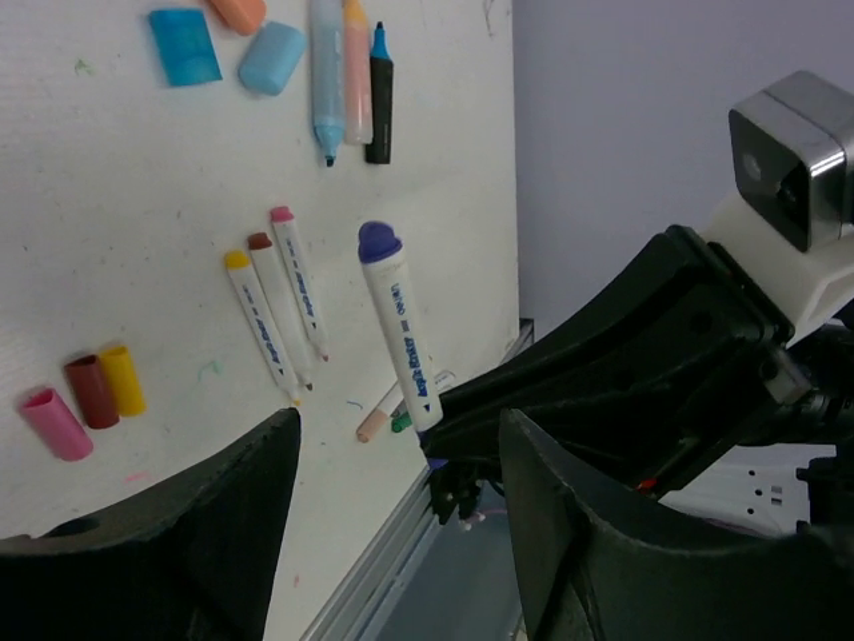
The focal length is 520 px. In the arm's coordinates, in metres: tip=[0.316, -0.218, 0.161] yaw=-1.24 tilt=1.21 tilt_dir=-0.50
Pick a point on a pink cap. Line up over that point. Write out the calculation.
Pink cap: pixel (46, 410)
Where the gripper would land: (92, 355)
Gap right in the picture ≈ -0.021 m
Gap up in the picture ≈ -0.018 m
Picture right, in the arm's axes = (cos(yaw), sin(yaw)) = (cos(-1.24), sin(-1.24)) = (0.325, -0.946)
Picture up, in the arm's axes = (-sin(yaw), cos(yaw)) = (0.946, 0.325)
Move = gap right × picture right + gap up × picture up = -0.021 × (0.325, -0.946) + (-0.018) × (0.946, 0.325) = (-0.024, 0.014) m
Target = tip + move = (0.316, -0.218) + (-0.024, 0.014) = (0.292, -0.204) m
Distance to move = √((-0.024)² + 0.014²) = 0.028 m
Already lined up (within 0.02 m)? 0.028 ≥ 0.02, so no
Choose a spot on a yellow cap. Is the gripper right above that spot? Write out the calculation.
Yellow cap: pixel (235, 259)
Where the gripper would land: (92, 355)
Gap right in the picture ≈ 0.080 m
Gap up in the picture ≈ 0.036 m
Picture right, in the arm's axes = (cos(yaw), sin(yaw)) = (cos(-1.24), sin(-1.24)) = (0.325, -0.946)
Picture up, in the arm's axes = (-sin(yaw), cos(yaw)) = (0.946, 0.325)
Move = gap right × picture right + gap up × picture up = 0.080 × (0.325, -0.946) + 0.036 × (0.946, 0.325) = (0.060, -0.064) m
Target = tip + move = (0.316, -0.218) + (0.060, -0.064) = (0.376, -0.282) m
Distance to move = √(0.060² + (-0.064)²) = 0.088 m
Lined up (within 0.02 m)? 0.088 ≥ 0.02, so no
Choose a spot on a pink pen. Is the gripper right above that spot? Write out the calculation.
Pink pen: pixel (356, 32)
Where the gripper would land: (92, 355)
Gap right in the picture ≈ 0.183 m
Gap up in the picture ≈ 0.183 m
Picture right, in the arm's axes = (cos(yaw), sin(yaw)) = (cos(-1.24), sin(-1.24)) = (0.325, -0.946)
Picture up, in the arm's axes = (-sin(yaw), cos(yaw)) = (0.946, 0.325)
Move = gap right × picture right + gap up × picture up = 0.183 × (0.325, -0.946) + 0.183 × (0.946, 0.325) = (0.233, -0.114) m
Target = tip + move = (0.316, -0.218) + (0.233, -0.114) = (0.549, -0.332) m
Distance to move = √(0.233² + (-0.114)²) = 0.259 m
Lined up (within 0.02 m)? 0.259 ≥ 0.02, so no
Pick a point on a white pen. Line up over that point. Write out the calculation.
White pen: pixel (283, 219)
Where the gripper would land: (92, 355)
Gap right in the picture ≈ 0.115 m
Gap up in the picture ≈ 0.059 m
Picture right, in the arm's axes = (cos(yaw), sin(yaw)) = (cos(-1.24), sin(-1.24)) = (0.325, -0.946)
Picture up, in the arm's axes = (-sin(yaw), cos(yaw)) = (0.946, 0.325)
Move = gap right × picture right + gap up × picture up = 0.115 × (0.325, -0.946) + 0.059 × (0.946, 0.325) = (0.093, -0.090) m
Target = tip + move = (0.316, -0.218) + (0.093, -0.090) = (0.409, -0.308) m
Distance to move = √(0.093² + (-0.090)²) = 0.129 m
Already lined up (within 0.02 m)? 0.129 ≥ 0.02, so no
